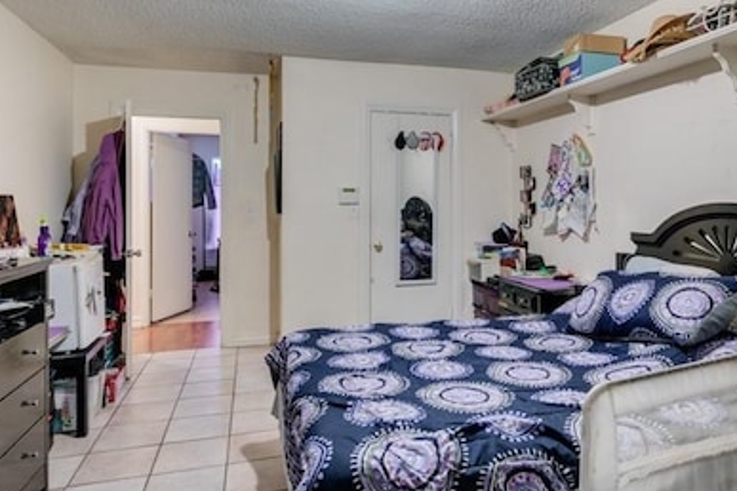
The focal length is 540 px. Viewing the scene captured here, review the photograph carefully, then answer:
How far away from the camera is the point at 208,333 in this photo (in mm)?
5594

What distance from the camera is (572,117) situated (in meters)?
3.62

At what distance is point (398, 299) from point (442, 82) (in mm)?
1863

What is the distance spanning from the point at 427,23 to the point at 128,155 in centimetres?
219

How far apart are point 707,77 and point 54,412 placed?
12.8 ft

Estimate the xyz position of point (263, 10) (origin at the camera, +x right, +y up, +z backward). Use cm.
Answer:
(-60, 138, -314)

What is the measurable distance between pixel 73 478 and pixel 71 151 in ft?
9.25

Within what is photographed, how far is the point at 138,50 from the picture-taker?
13.5ft

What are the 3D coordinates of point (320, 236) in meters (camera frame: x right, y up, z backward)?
(-0.35, 0.08, -4.35)

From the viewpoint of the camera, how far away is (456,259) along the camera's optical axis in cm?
458

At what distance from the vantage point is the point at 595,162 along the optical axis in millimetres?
3390

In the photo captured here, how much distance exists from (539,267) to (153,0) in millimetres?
3003

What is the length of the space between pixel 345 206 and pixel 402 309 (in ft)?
3.22

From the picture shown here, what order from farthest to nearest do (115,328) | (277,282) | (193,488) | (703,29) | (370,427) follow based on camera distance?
(277,282), (115,328), (193,488), (703,29), (370,427)

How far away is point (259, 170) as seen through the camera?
4.98 meters

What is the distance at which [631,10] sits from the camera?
295cm

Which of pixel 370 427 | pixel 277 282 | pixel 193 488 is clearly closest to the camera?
pixel 370 427

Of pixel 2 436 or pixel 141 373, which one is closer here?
pixel 2 436

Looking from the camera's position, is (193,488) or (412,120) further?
(412,120)

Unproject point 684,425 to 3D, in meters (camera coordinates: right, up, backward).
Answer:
(0.83, -0.47, -1.39)

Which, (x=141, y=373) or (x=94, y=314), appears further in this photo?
(x=141, y=373)

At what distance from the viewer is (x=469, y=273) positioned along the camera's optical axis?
4609 millimetres

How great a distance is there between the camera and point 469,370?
6.60 ft
